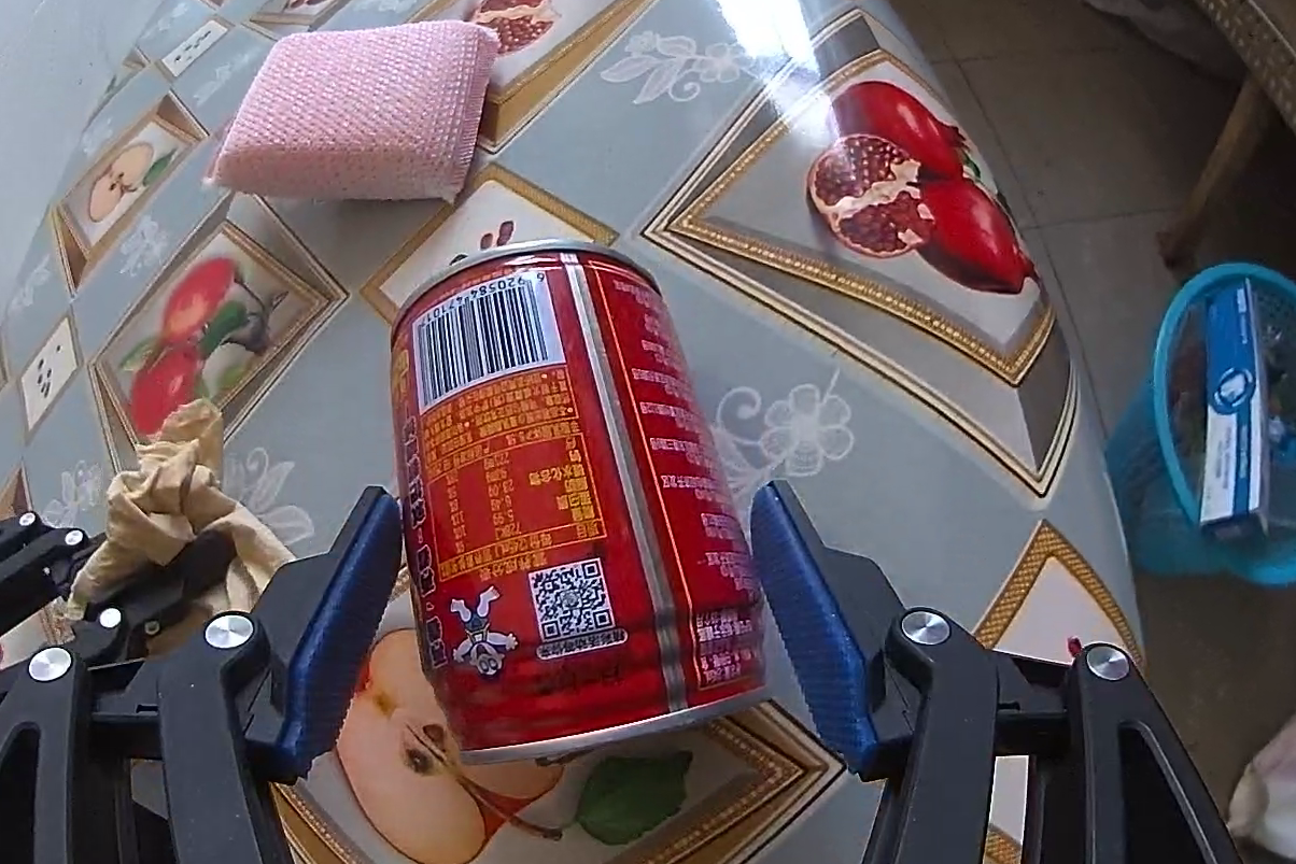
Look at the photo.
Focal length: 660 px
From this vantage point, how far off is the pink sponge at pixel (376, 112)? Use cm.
Approximately 21.9 centimeters.
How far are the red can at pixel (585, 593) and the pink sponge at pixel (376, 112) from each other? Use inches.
Approximately 7.5 inches.
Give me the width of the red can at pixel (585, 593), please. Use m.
Approximately 0.051 meters.
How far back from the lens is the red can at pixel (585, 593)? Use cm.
Approximately 8.4 centimeters.
